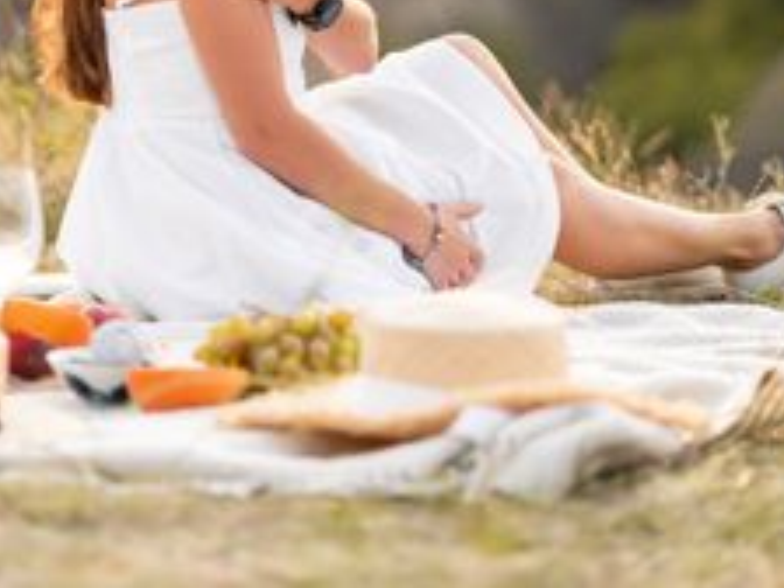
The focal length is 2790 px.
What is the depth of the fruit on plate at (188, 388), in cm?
433.6
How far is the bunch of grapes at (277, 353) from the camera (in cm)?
442.2
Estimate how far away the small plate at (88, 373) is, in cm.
444.9
